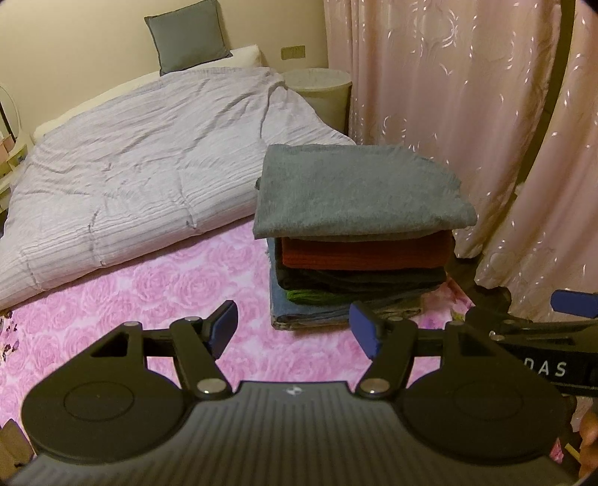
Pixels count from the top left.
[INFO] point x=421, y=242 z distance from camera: 37.9 cm
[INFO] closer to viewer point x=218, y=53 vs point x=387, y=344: Point x=387, y=344
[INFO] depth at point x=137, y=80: 114.2 cm
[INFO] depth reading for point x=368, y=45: 110.7 cm
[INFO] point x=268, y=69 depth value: 121.5 cm
